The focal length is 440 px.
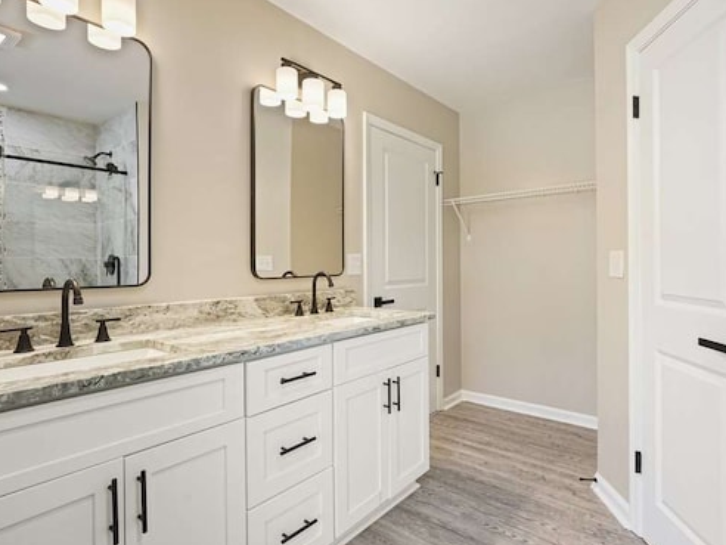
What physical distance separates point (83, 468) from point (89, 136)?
1144mm

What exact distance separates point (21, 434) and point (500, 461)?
237 cm

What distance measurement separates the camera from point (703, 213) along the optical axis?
1.45m

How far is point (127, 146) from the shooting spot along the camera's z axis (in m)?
1.68

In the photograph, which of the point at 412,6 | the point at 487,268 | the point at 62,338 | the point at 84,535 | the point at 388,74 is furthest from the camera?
the point at 487,268

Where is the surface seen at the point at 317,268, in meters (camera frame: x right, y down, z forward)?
(-0.25, -0.03, 2.46)

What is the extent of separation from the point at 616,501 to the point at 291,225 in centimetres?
205

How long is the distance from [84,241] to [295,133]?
1.17 meters

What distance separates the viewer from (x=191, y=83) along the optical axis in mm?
1882

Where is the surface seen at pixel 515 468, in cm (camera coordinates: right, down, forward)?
(87, 111, 250)

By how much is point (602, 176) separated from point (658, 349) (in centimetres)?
89

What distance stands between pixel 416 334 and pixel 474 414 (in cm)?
153

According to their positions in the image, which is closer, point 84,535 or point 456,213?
point 84,535

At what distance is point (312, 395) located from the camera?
1664 millimetres

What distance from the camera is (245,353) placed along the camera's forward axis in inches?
55.7

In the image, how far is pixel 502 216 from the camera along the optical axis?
11.4ft

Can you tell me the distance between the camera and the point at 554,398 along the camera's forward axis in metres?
3.26

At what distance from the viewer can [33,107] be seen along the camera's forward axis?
1473 millimetres

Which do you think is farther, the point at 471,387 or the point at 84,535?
the point at 471,387

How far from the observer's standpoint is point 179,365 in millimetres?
1243

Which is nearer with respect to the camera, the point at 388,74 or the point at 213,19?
the point at 213,19

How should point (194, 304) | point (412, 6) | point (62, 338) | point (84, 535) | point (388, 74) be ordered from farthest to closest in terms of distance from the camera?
1. point (388, 74)
2. point (412, 6)
3. point (194, 304)
4. point (62, 338)
5. point (84, 535)

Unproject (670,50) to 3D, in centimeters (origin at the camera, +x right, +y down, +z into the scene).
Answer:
(114, -82, 160)
